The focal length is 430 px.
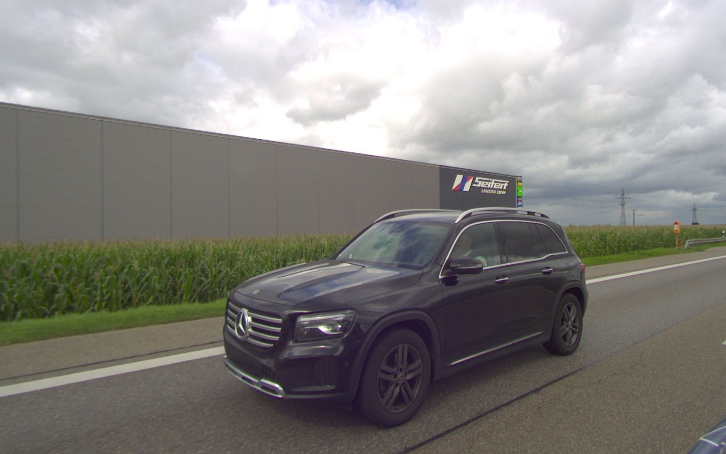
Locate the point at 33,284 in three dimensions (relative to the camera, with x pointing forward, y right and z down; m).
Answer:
(10.55, -7.98, 1.33)

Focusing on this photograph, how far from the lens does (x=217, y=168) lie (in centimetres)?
5743

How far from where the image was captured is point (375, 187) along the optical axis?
7577cm

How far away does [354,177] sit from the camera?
72.5 meters

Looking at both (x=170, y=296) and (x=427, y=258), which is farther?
(x=170, y=296)

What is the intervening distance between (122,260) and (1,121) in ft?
148

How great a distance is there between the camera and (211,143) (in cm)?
5688

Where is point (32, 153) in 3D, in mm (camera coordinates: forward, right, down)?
(44754, -34033, -7271)

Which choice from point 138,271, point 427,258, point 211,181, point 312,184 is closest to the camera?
point 427,258

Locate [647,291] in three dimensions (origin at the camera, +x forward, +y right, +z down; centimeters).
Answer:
(980, 644, 141)

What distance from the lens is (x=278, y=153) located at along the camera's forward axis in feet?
208

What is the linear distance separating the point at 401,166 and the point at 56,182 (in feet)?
172

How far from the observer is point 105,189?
4898cm

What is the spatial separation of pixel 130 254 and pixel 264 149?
50910 mm

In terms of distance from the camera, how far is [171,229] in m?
53.5

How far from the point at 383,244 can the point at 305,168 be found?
204 feet

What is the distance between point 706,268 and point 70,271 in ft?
64.9

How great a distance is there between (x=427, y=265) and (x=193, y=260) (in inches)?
397

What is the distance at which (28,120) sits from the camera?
4458cm

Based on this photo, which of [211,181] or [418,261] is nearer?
[418,261]

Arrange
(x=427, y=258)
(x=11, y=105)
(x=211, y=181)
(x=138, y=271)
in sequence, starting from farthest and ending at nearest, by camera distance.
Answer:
(x=211, y=181)
(x=11, y=105)
(x=138, y=271)
(x=427, y=258)

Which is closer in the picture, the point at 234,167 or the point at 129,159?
the point at 129,159

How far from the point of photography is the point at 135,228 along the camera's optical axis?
51009 mm
